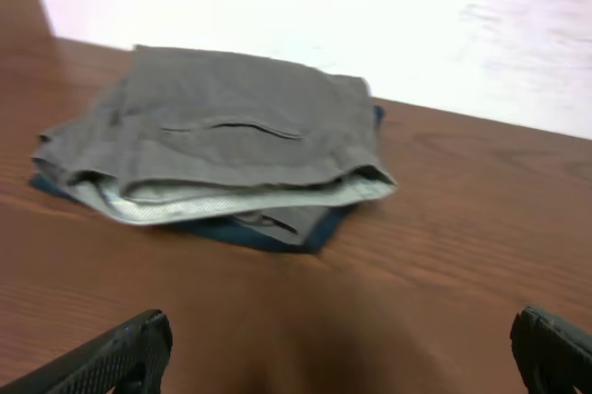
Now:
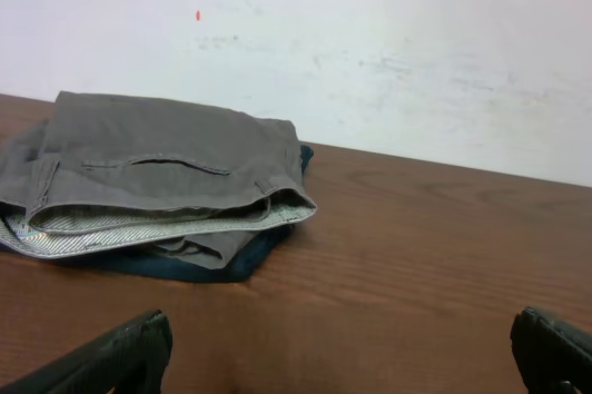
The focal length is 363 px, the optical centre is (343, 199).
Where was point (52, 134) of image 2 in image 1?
[133, 94]
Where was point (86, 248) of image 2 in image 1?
[170, 217]
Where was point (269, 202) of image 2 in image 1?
[346, 175]
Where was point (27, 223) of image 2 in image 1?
[116, 191]
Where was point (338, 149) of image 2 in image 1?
[409, 107]
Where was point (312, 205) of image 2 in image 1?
[390, 181]
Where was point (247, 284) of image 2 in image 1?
[319, 256]
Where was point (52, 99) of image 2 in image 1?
[127, 48]
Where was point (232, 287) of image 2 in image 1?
[304, 258]
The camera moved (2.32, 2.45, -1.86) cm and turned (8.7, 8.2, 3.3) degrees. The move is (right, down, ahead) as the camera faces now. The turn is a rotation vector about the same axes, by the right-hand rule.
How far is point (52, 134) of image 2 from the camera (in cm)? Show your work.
Same point in image 1: (133, 94)
Lens distortion: small
With the camera's turn undone = (133, 94) rotated by (-8.7, -8.2, -3.3) degrees = (60, 159)
Disparity in y = 159 − 134 = 25 px
Pixels from centre = 159 − 199 = -40 px
Depth = (focal length × move down − pixels from centre × move ahead) ÷ disparity = (363 × 2.45 − (-40) × (-1.86)) ÷ 25 = (889.35 − 74.4) ÷ 25 = 814.95 ÷ 25 = 32.6 cm
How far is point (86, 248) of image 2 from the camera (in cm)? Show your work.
Same point in image 1: (170, 217)
Lens distortion: small
With the camera's turn undone = (170, 217) rotated by (-8.7, -8.2, -3.3) degrees = (99, 290)
Disparity in y = 290 − 248 = 42 px
Pixels from centre = 290 − 199 = 91 px
Depth = (focal length × move down − pixels from centre × move ahead) ÷ disparity = (363 × 2.45 − 91 × (-1.86)) ÷ 42 = (889.35 − (-169.26)) ÷ 42 = 1058.61 ÷ 42 = 25.2 cm
